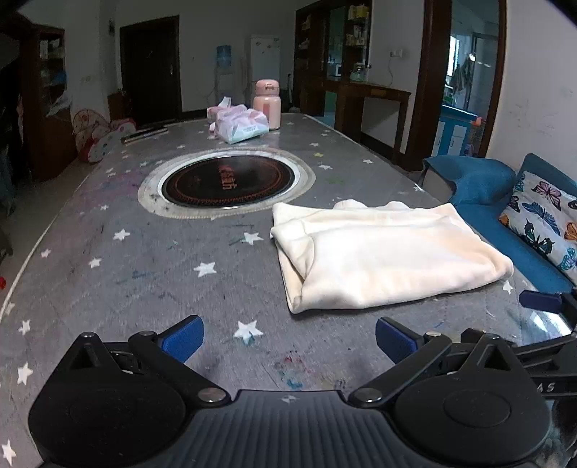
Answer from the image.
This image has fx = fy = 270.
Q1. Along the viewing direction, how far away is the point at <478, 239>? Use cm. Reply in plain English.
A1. Looks like 26 cm.

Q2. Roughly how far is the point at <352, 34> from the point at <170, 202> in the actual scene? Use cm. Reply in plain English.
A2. Around 354 cm, point to point.

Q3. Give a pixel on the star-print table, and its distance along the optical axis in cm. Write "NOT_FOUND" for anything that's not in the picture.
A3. <108, 281>, 24 cm

